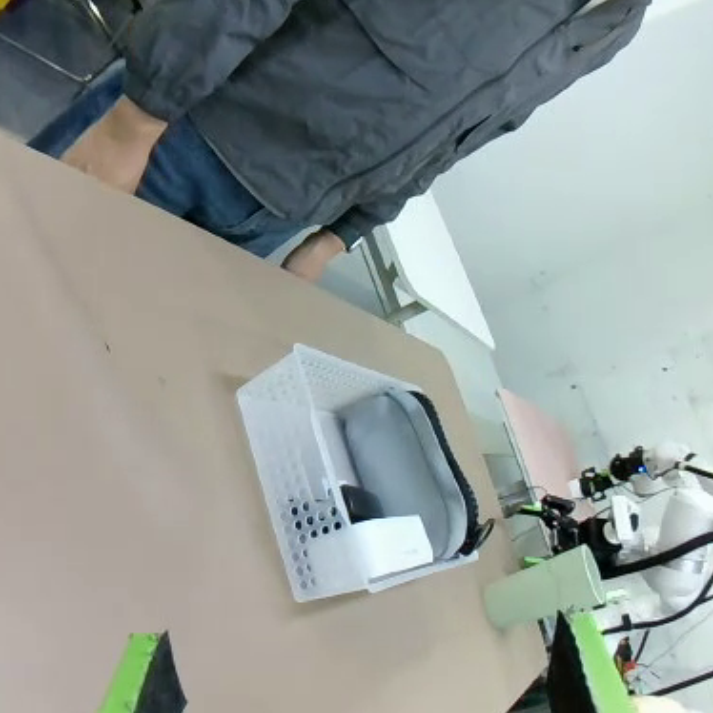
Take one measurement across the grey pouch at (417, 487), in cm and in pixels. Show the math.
Physical span ≈ 18.7 cm
Opposite edges: (372, 396), (452, 557)
Span in the image = √((452 - 372)² + (557 - 396)²) = 180 px
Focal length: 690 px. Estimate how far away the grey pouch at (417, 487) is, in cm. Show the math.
Depth = focal length × physical span / span in the image = 690 × 18.7 / 180 = 71.7 cm
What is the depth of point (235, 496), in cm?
55.0
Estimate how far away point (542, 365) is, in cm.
334.8
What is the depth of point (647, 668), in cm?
281.1
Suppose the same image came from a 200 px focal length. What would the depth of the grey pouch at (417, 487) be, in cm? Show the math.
Depth = focal length × physical span / span in the image = 200 × 18.7 / 180 = 20.8 cm
